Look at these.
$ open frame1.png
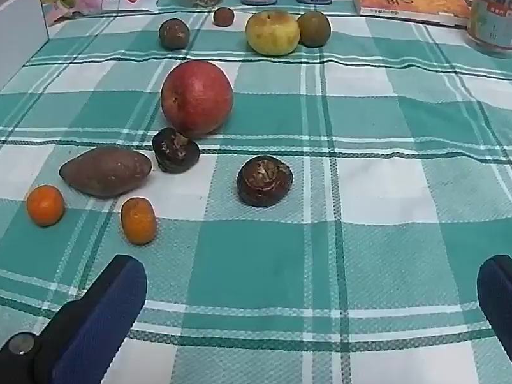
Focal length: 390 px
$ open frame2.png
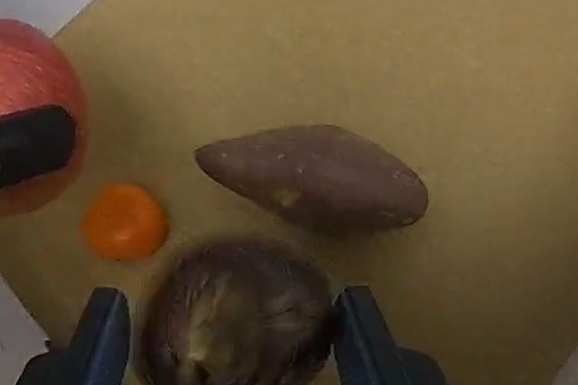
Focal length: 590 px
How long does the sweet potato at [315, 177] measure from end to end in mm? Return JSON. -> {"answer_mm": 76}
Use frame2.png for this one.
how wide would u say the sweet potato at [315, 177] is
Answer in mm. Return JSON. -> {"answer_mm": 39}
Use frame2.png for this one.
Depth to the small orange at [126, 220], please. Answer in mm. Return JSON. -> {"answer_mm": 231}
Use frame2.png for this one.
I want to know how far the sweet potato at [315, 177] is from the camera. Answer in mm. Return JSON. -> {"answer_mm": 207}
